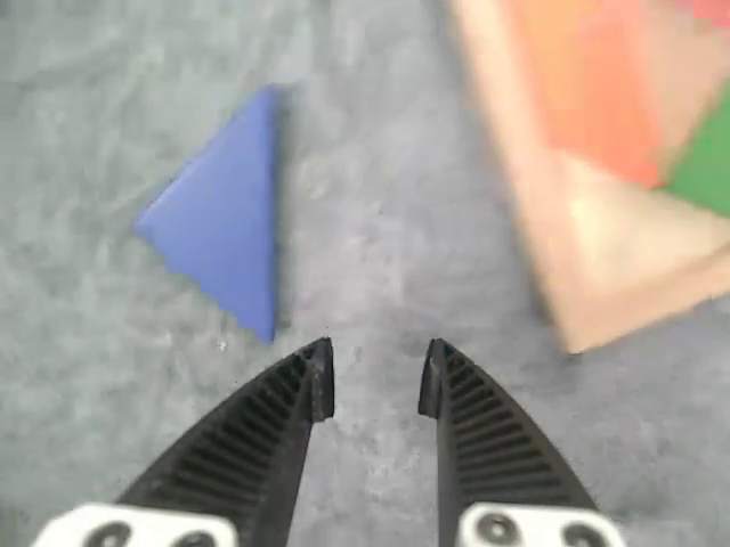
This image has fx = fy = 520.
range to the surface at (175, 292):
15.1 cm
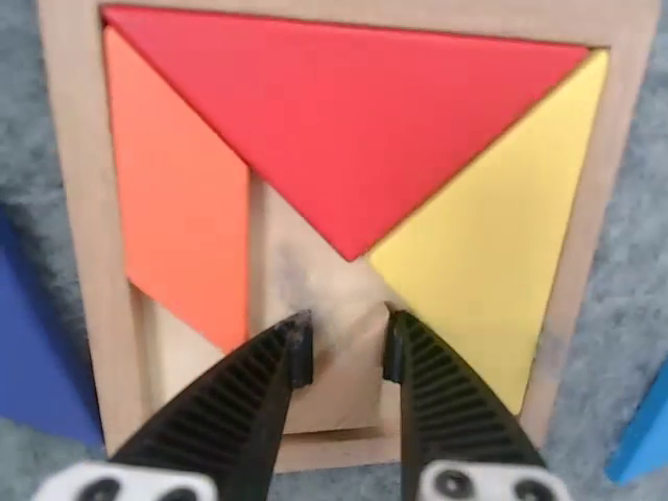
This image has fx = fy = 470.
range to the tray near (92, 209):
10.1 cm
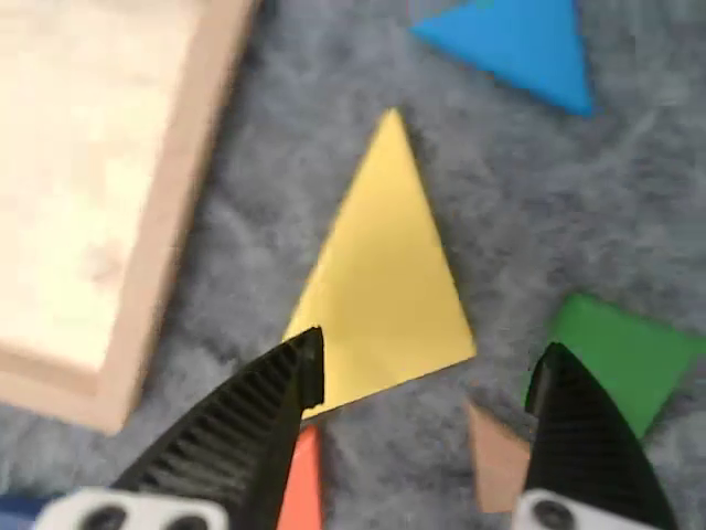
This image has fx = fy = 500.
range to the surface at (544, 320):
27.5 cm
